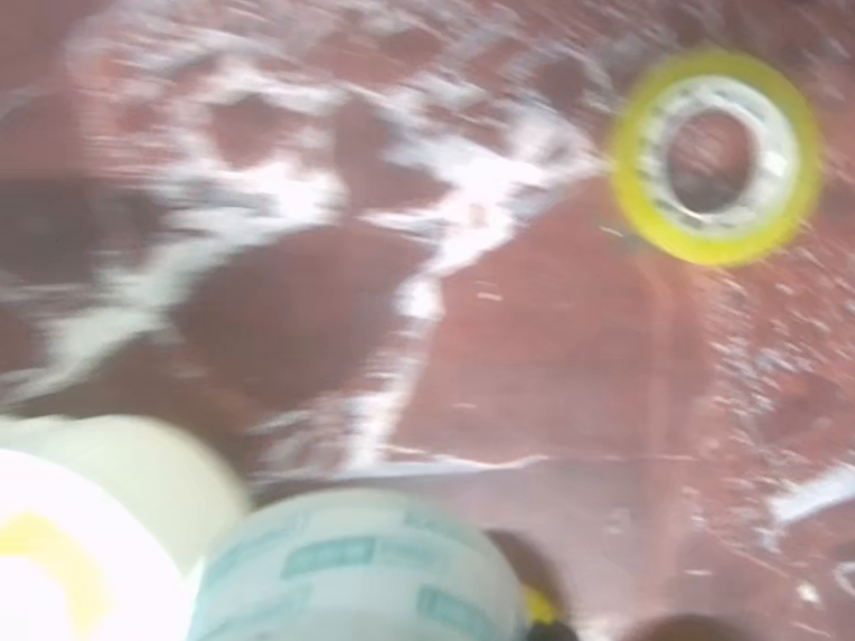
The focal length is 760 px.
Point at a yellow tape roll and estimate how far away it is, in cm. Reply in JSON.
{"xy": [700, 82], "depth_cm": 18.2}
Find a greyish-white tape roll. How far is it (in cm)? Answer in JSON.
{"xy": [349, 585], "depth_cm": 8.5}
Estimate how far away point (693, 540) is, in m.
0.20
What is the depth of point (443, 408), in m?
0.21
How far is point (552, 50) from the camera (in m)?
0.20
